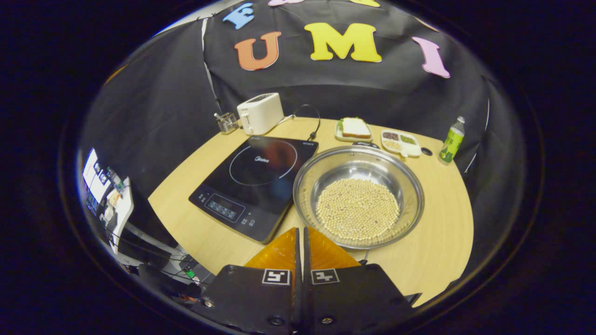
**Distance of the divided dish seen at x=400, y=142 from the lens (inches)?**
18.6 in.

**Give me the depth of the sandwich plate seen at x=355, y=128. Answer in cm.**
It's about 52.3 cm away.

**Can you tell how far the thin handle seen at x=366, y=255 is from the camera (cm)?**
The depth is 22.6 cm.

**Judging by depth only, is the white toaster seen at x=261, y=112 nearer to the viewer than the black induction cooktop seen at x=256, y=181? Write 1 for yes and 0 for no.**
0

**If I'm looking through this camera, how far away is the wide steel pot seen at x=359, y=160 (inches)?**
14.5 in from the camera.

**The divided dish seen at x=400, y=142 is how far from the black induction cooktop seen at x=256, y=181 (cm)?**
They're about 53.1 cm apart.

